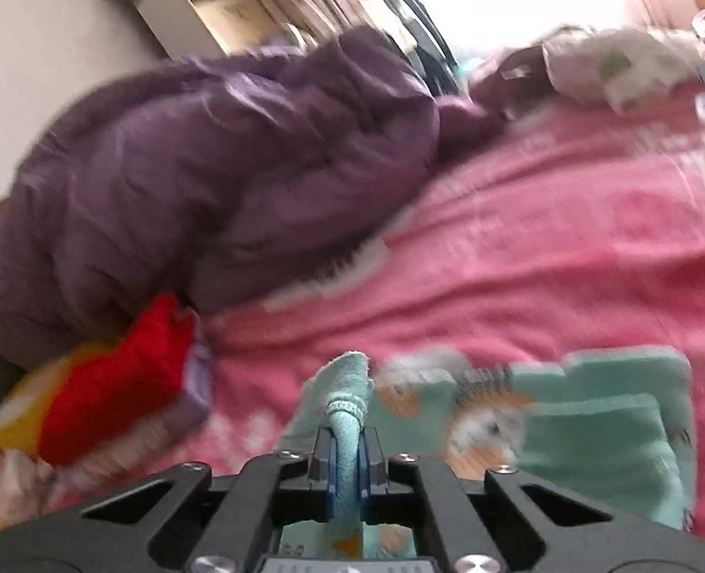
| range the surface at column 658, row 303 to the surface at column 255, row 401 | 31.7 centimetres |
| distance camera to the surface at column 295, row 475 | 9.6 centimetres |
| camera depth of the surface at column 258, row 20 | 186.6 centimetres |
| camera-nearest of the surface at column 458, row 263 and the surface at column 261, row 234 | The surface at column 458, row 263 |
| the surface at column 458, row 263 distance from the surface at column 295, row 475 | 31.2 centimetres |
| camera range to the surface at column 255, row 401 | 37.3 centimetres |
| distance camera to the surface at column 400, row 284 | 40.9 centimetres |
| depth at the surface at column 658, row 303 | 20.7 centimetres |
